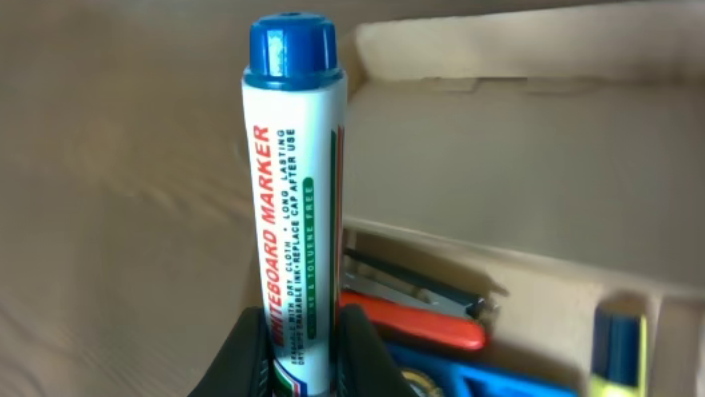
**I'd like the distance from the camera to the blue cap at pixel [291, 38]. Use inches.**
About 2.3 in.

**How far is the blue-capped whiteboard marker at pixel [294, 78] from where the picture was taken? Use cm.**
It's 6.0 cm away.

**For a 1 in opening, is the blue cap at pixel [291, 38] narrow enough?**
Yes.

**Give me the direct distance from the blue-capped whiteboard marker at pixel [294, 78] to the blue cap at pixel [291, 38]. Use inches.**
~0.2 in

